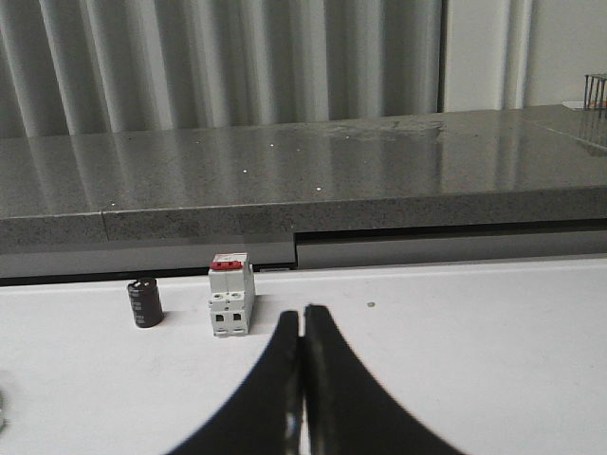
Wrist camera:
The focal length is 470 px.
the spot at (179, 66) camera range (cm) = 108.3
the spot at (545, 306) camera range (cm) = 49.4
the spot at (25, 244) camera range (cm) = 58.1
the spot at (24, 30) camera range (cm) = 105.3
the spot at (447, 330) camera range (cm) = 46.5
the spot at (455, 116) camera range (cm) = 107.5
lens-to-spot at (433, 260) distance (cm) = 60.5
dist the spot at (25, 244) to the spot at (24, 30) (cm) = 70.9
